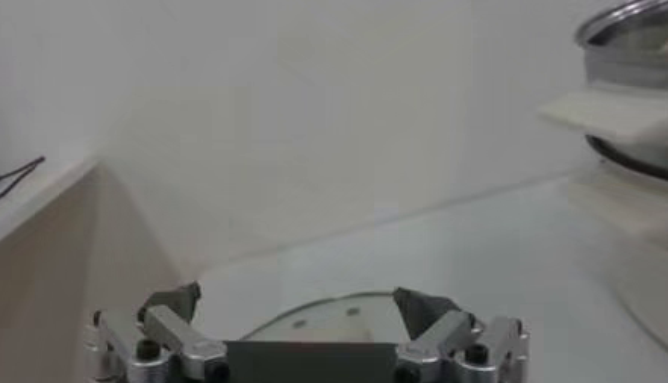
What is the distance between the camera and point <582, 264>? Tell me briefly.
=> Approximately 49.4 centimetres.
Estimate depth: point <520, 84>. Tell me briefly.
=> Maybe 61.2 centimetres.
Compute the depth of point <505, 158> in camera coordinates. Answer in a sentence.
=> Point <505, 158> sits about 64.8 centimetres away.
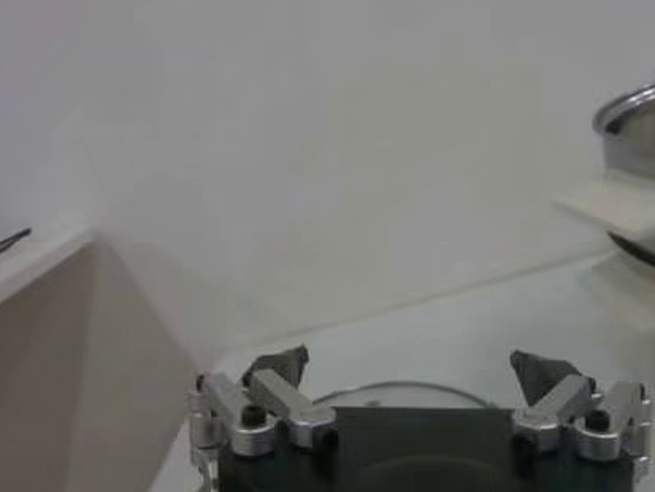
What is the distance between the camera and point <654, 146>? Tell me briefly.
=> Approximately 25.4 centimetres.
Estimate depth: point <340, 167>. Tell me briefly.
=> Maybe 60.2 centimetres.
Compute the depth of point <508, 294> in camera coordinates. Answer in a sentence.
=> Point <508, 294> sits about 59.4 centimetres away.
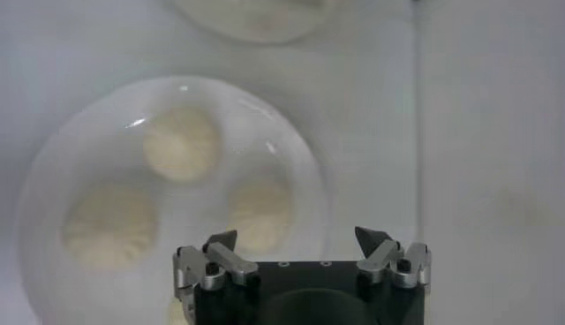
What is the distance between the camera and point <455, 258>? Tell me briefly.
=> Approximately 39.6 centimetres.
Estimate depth: point <529, 71>. Tell me briefly.
=> Maybe 32.7 centimetres.
Compute the depth of point <196, 132> in camera coordinates. Answer in a sentence.
=> Point <196, 132> sits about 34.0 centimetres away.
